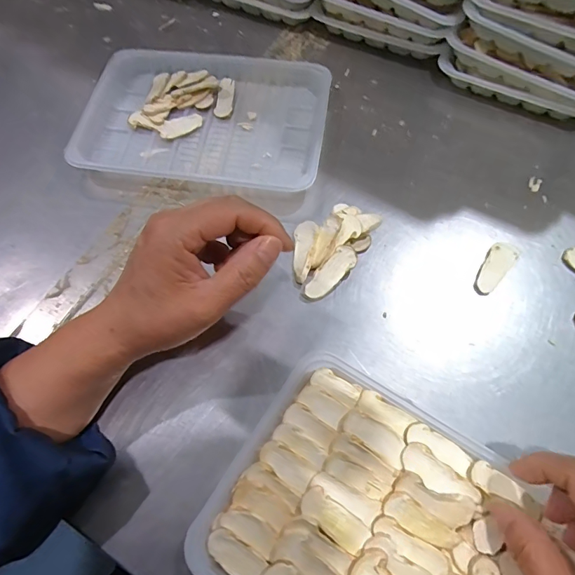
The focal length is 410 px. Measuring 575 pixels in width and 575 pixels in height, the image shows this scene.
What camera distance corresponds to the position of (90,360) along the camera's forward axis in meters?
0.257

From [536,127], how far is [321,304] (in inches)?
11.63

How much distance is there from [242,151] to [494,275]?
25.6cm

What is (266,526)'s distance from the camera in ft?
0.831

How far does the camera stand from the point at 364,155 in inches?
15.94

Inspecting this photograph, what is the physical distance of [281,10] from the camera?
472 millimetres

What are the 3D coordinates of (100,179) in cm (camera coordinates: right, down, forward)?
(-17.5, -10.2, 38.6)

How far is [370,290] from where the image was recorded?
13.54 inches

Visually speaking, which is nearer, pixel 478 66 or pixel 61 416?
pixel 61 416

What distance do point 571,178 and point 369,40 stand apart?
0.259m

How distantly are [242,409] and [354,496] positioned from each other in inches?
3.85

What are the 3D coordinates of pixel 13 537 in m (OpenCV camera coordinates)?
(-0.163, 0.148, 0.244)

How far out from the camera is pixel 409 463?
0.873 feet

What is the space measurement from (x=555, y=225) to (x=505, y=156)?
0.275 feet

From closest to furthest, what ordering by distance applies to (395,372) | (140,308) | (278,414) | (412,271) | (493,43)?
(140,308)
(278,414)
(395,372)
(412,271)
(493,43)

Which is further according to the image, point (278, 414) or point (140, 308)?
point (278, 414)

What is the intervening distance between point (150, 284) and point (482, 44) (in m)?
0.388

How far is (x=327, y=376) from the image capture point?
289mm

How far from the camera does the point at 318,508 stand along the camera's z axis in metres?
0.255

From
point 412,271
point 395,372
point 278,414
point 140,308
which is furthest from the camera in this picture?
point 412,271

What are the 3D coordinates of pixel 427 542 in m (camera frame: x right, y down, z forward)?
(0.085, 0.154, 0.249)

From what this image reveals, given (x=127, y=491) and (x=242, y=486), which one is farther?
(x=127, y=491)

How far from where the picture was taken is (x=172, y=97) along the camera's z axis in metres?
0.422
